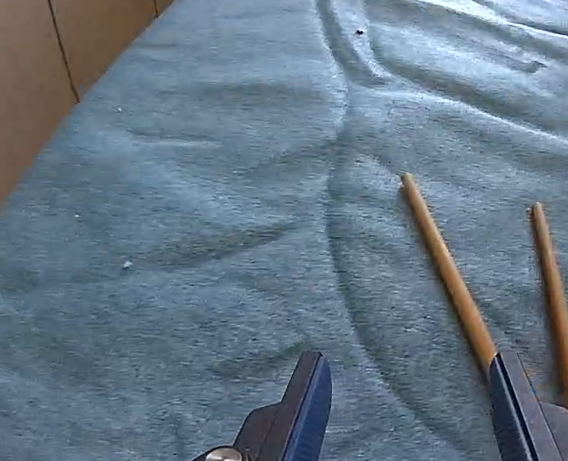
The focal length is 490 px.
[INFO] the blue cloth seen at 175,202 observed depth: 21 cm
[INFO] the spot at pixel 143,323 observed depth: 18 cm
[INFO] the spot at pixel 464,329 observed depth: 18 cm
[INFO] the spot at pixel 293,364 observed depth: 17 cm
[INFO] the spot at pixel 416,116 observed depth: 24 cm
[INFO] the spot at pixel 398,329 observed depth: 18 cm
